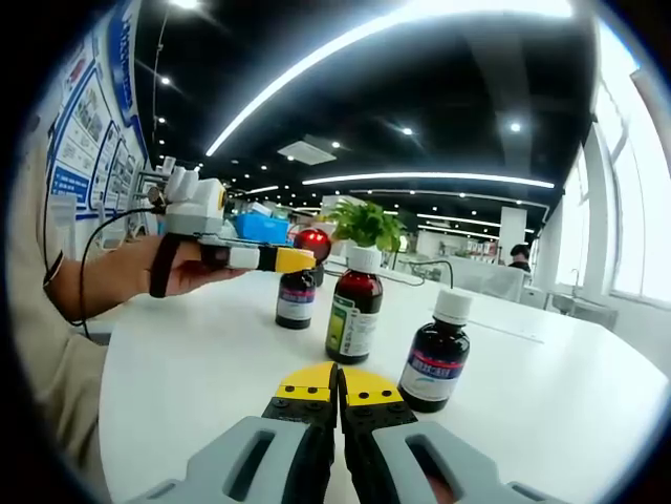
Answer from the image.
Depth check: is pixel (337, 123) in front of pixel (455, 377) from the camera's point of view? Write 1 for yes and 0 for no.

0

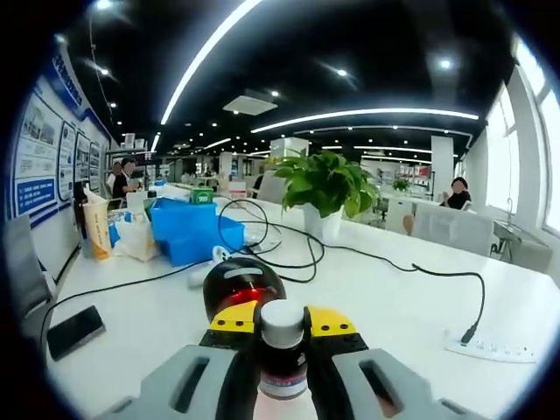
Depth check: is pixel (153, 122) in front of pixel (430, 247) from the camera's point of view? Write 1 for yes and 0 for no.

0

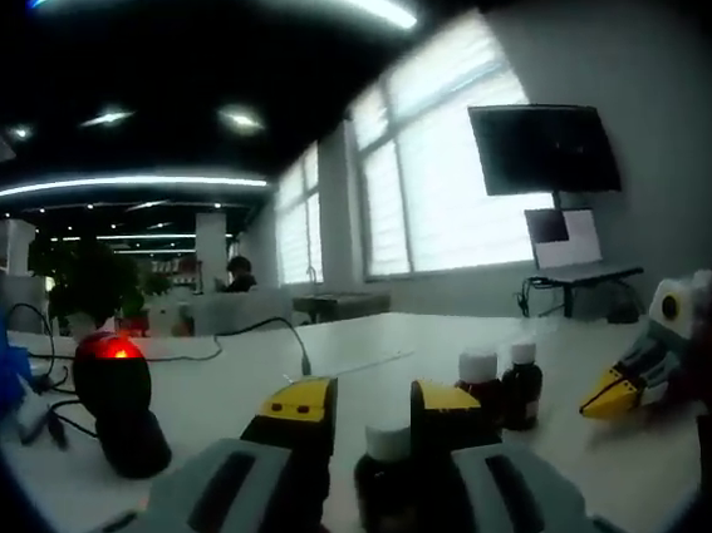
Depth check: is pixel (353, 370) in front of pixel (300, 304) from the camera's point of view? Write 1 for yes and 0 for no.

1

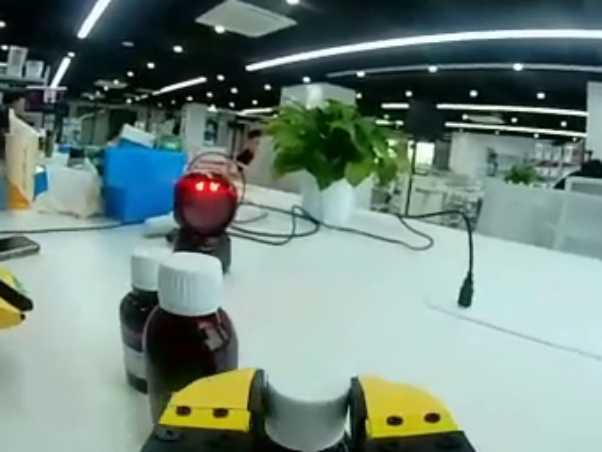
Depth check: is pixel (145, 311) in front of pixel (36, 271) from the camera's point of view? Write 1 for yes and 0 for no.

1

